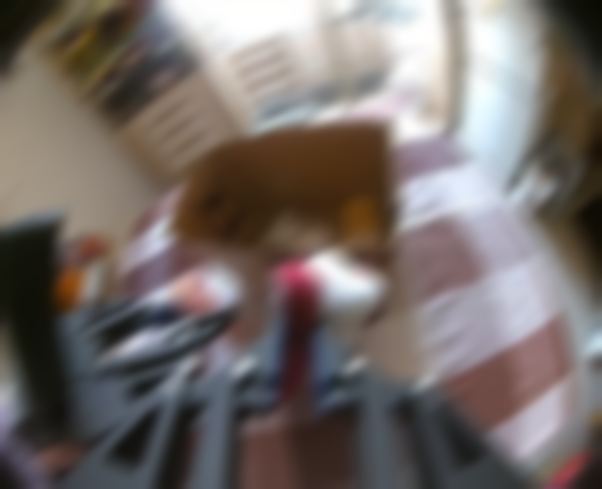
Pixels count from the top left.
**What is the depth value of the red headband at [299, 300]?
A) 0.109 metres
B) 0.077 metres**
A

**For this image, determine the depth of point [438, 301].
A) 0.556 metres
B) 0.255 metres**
B

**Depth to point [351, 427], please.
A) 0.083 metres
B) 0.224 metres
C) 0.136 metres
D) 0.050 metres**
B

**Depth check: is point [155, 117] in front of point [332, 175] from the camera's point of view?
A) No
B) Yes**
A

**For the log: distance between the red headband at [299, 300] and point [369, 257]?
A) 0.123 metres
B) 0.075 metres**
B

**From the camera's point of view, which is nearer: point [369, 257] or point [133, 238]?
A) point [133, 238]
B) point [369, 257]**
B

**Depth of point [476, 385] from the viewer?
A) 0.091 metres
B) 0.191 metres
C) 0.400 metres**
B

